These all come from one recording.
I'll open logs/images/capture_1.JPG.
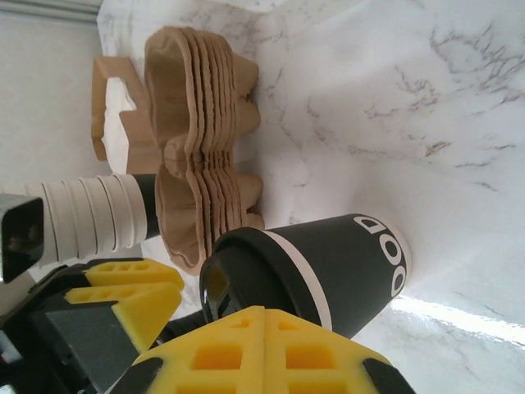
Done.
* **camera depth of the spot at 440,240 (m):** 0.19
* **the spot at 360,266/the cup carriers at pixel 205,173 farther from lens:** cup carriers at pixel 205,173
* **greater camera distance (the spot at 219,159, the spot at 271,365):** spot at 219,159
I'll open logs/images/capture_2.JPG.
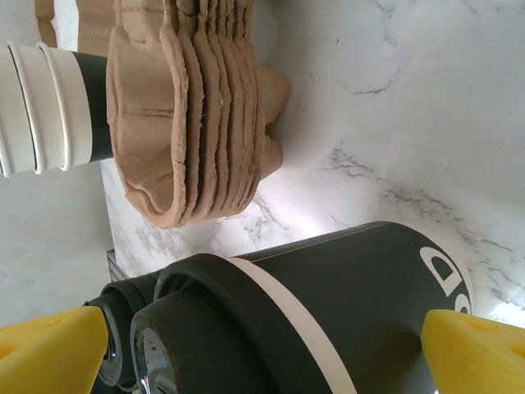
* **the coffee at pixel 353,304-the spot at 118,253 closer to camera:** coffee at pixel 353,304
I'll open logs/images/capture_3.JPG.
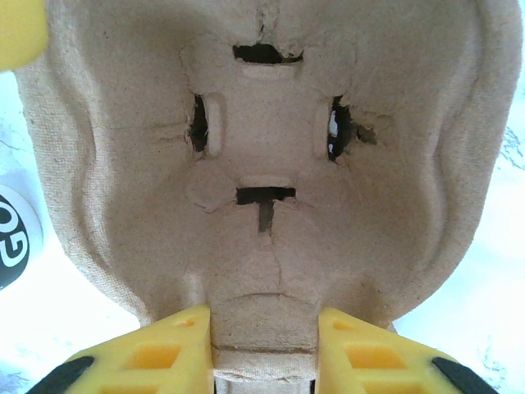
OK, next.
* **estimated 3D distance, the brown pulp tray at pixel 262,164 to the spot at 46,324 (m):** 0.20
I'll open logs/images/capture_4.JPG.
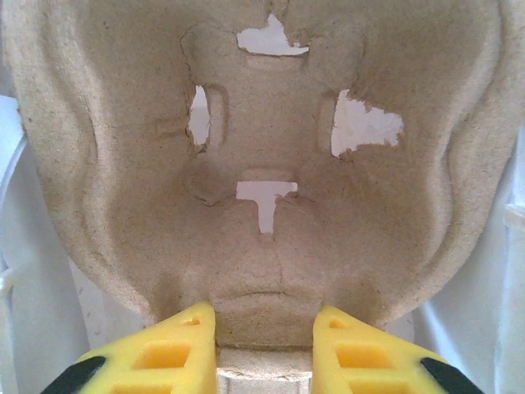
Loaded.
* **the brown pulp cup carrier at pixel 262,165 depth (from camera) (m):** 0.11
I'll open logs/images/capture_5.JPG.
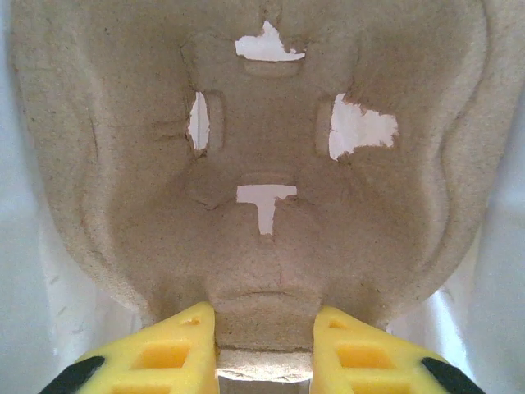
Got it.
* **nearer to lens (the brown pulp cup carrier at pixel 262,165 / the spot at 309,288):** spot at 309,288
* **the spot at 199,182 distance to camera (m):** 0.10
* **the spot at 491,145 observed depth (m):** 0.07
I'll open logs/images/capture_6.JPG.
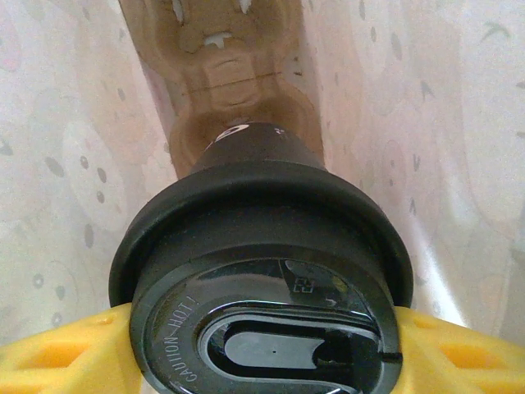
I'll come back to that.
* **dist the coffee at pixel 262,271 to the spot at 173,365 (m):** 0.04
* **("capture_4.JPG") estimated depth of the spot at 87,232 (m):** 0.08
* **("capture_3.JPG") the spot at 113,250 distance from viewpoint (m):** 0.08
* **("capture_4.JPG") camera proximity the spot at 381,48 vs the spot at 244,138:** spot at 381,48
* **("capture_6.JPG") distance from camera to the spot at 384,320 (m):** 0.08
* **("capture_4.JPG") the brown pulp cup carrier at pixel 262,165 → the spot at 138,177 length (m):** 0.04
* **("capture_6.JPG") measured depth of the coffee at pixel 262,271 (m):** 0.07
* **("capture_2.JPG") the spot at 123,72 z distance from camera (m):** 0.19
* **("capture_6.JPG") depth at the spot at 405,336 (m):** 0.08
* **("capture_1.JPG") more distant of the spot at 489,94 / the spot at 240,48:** spot at 240,48
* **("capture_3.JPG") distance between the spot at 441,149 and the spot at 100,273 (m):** 0.09
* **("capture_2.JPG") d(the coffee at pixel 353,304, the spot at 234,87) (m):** 0.10
